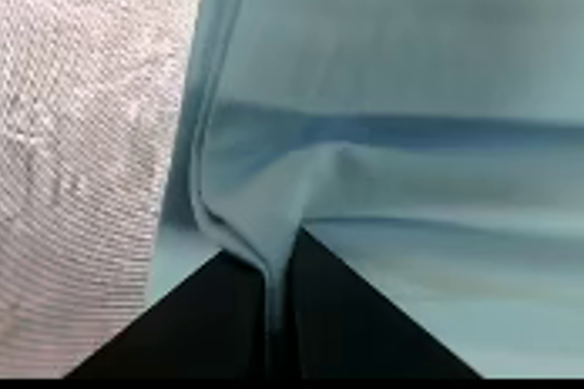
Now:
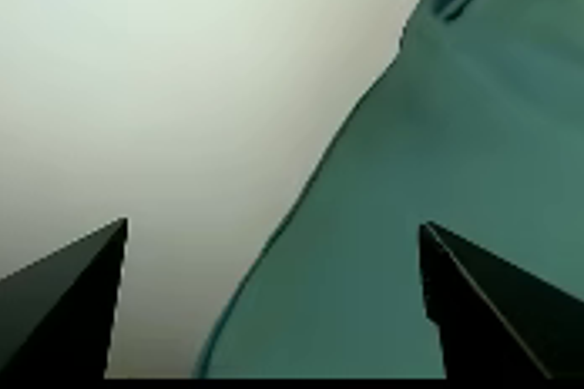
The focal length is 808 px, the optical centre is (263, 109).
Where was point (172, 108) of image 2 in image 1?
out of view
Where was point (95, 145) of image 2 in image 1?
out of view
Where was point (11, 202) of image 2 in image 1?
out of view
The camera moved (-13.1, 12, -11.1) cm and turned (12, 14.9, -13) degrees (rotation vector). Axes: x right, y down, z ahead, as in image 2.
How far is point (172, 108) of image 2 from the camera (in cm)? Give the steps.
In image 1: out of view, so can't triangulate
Depth: about 27.7 cm
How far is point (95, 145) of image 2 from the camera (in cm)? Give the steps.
In image 1: out of view, so can't triangulate
Depth: about 27.5 cm
